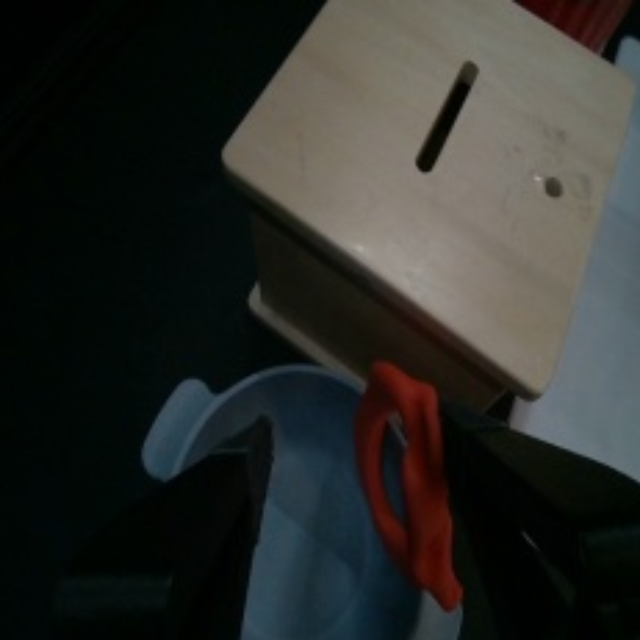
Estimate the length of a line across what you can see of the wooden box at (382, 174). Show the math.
True size ≈ 15.8 cm
Edge pixels: (235, 131), (591, 237)
Size in the image = √((591 - 235)² + (237 - 131)²) = 371 px
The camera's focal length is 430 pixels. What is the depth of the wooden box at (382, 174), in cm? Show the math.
Distance = focal length × true size / size in the image = 430 × 15.8 / 371 = 18.3 cm
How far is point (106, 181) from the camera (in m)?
0.299
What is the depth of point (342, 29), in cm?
20.9
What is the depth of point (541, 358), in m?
0.167
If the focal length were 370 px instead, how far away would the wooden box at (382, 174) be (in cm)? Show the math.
Distance = focal length × true size / size in the image = 370 × 15.8 / 371 = 15.8 cm
